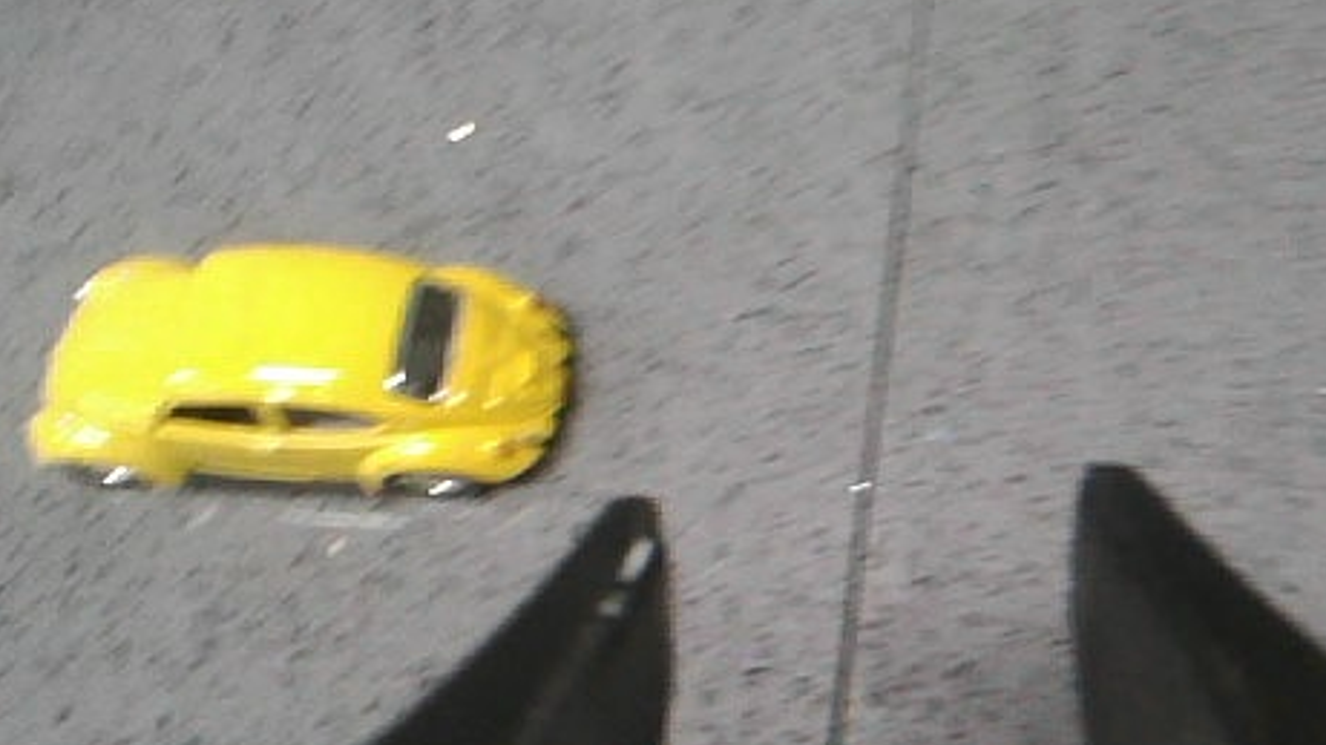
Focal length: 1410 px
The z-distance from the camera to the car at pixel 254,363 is 277 millimeters.
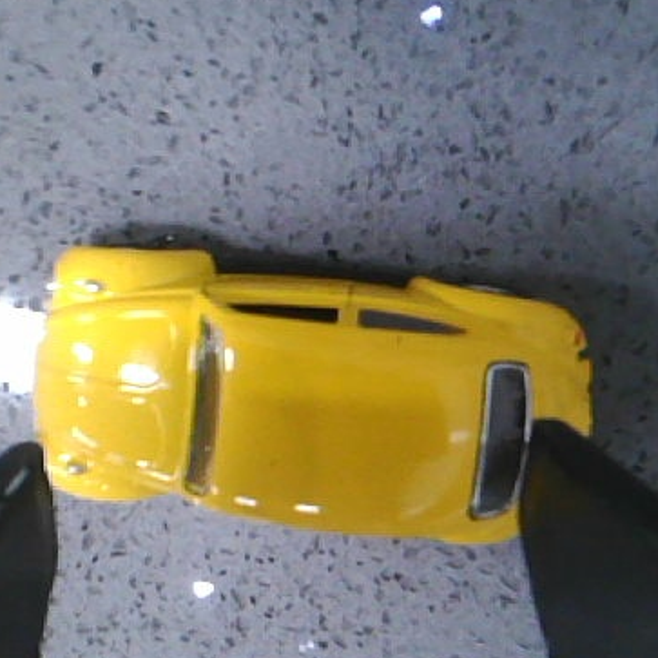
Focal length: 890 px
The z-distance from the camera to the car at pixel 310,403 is 146 millimeters.
